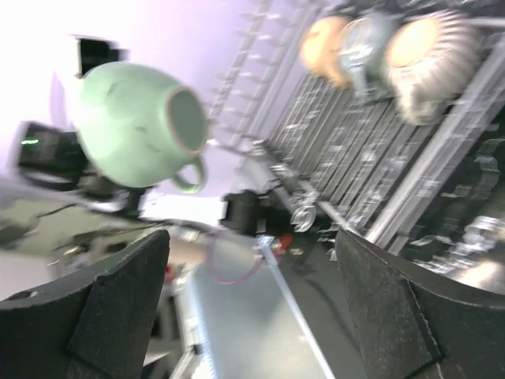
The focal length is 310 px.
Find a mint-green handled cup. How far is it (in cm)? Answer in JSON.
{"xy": [140, 122], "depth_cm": 19.3}
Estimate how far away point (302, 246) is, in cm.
61.2
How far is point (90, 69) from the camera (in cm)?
32.7
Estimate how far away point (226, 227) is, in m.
0.591
